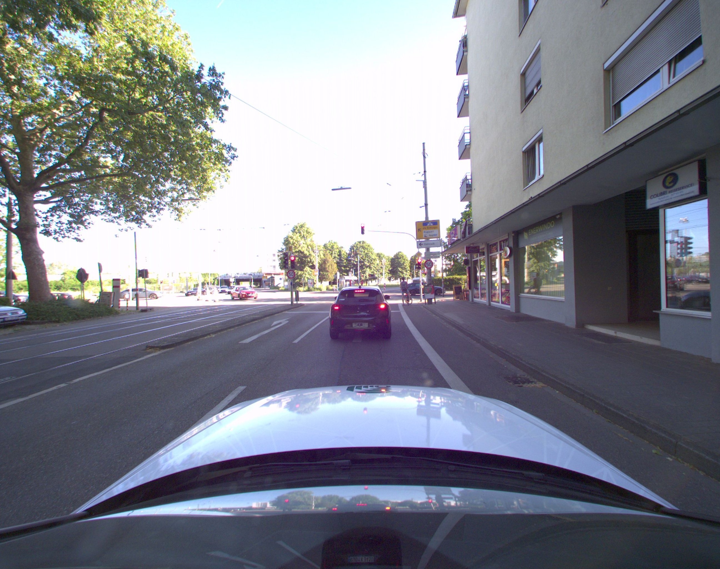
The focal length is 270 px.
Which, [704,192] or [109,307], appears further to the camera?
[109,307]

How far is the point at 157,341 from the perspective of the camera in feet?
24.0

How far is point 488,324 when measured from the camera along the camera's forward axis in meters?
8.22

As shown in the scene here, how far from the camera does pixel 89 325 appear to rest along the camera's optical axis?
12.1m

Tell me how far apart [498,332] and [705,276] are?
144 inches

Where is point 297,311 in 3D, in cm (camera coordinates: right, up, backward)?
(-377, -155, -1505)

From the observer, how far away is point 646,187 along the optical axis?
16.3 ft

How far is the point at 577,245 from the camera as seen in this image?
7017mm

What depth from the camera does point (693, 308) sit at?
15.2 feet

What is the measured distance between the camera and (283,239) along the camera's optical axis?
57.8m

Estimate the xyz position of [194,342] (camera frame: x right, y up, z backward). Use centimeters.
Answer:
(-452, -155, -713)

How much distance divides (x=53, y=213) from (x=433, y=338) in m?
24.2

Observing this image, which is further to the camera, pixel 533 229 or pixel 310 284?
pixel 310 284

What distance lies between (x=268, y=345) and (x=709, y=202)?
8.42m

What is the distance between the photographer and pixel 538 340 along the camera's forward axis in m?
5.97

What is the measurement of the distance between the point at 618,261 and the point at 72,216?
28.7m

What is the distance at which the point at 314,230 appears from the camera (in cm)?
6068

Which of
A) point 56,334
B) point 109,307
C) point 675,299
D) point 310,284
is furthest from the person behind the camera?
point 310,284

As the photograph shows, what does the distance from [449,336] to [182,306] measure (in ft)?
75.5

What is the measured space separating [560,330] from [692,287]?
2.66 metres

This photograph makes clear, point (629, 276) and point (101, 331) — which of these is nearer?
point (629, 276)

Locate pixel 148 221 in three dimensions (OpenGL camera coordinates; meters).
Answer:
(-17.56, 4.91, -21.89)

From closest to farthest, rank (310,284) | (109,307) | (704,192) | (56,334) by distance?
(704,192)
(56,334)
(109,307)
(310,284)
